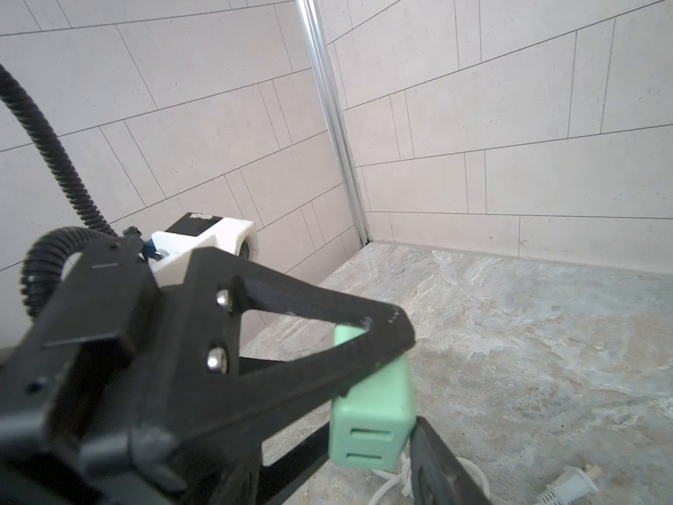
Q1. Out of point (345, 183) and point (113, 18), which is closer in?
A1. point (113, 18)

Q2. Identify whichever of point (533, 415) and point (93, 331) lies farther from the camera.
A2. point (533, 415)

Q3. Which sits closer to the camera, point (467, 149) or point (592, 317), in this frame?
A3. point (592, 317)

